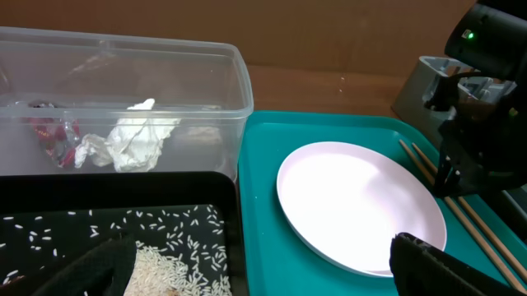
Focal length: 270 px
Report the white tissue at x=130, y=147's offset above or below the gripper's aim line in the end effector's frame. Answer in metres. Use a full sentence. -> In the gripper frame, the vertical correction needed to align with the white tissue at x=130, y=147 is 0.040 metres down.
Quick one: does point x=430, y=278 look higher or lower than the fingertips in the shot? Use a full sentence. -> Point x=430, y=278 is lower in the shot.
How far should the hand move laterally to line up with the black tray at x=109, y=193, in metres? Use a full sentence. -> Relative to the jaws, the side-to-side position of the black tray at x=109, y=193 is 0.149 metres left.
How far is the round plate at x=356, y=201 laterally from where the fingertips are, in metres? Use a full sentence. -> To line the gripper up with the round plate at x=356, y=201, it needs to move 0.110 metres right.
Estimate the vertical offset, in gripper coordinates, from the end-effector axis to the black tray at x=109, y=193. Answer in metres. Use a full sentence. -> The up/down offset of the black tray at x=109, y=193 from the tool axis, in the end effector's frame, is 0.079 metres down.
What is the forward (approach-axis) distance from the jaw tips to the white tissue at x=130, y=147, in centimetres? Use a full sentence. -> Depth-wise, along the approach, the white tissue at x=130, y=147 lies in front of the fingers by 16.0 centimetres.
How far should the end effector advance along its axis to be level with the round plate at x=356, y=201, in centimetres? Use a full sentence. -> Measured along the approach axis, the fingertips are short of the round plate at x=356, y=201 by 18.9 centimetres.
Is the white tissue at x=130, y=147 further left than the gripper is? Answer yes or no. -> Yes.
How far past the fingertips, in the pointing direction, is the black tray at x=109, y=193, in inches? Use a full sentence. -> The approach depth from the fingertips to the black tray at x=109, y=193 is about 5.5 inches.
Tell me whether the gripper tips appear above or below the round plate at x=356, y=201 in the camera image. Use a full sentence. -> The gripper tips appear below the round plate at x=356, y=201 in the camera image.
